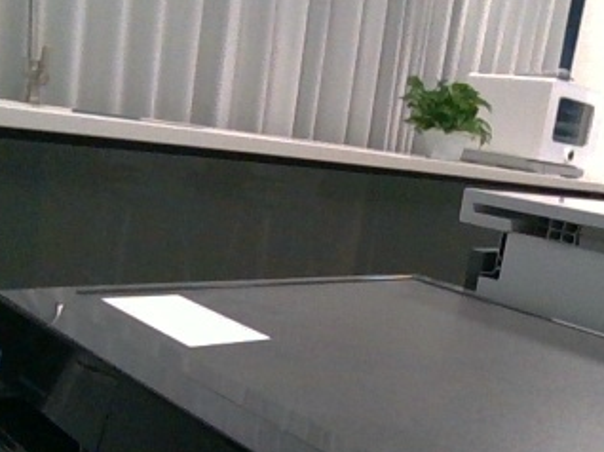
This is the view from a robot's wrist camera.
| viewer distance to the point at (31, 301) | 56.9 cm |
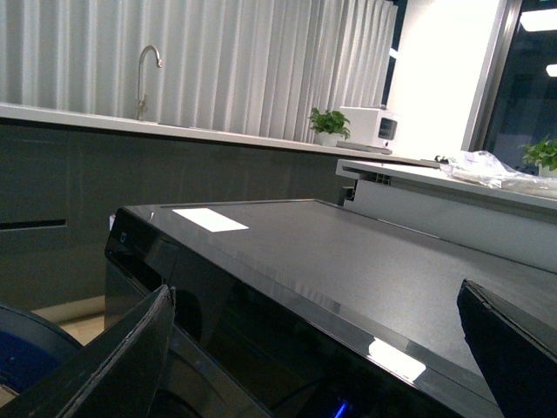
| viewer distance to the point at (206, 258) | 41.8 cm |
